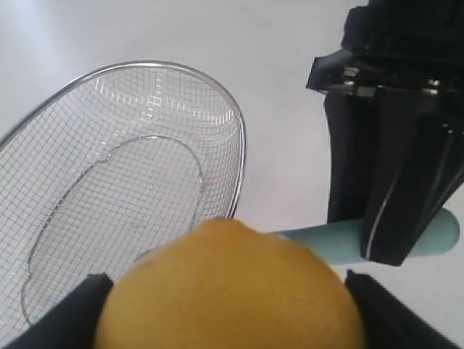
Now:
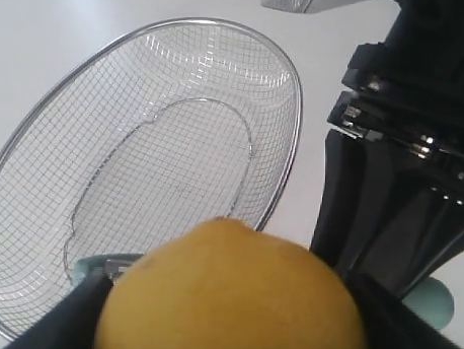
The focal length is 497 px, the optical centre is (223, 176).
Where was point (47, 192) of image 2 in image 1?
[2, 237]
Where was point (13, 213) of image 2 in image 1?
out of view
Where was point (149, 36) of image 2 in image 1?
[98, 79]
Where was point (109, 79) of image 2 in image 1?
[61, 123]
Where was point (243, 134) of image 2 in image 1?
[194, 168]
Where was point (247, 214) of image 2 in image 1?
hidden
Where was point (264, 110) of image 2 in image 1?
[212, 145]
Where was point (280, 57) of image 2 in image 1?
[223, 95]
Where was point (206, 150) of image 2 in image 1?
[159, 186]
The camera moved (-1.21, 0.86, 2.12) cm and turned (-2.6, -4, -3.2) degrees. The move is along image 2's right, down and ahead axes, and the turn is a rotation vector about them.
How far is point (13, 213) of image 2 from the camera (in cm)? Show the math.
Match in image 1: out of view, so can't triangulate
Depth ≈ 38.6 cm
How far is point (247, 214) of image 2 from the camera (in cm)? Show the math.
Match in image 1: hidden, so can't triangulate
Depth ≈ 39.7 cm
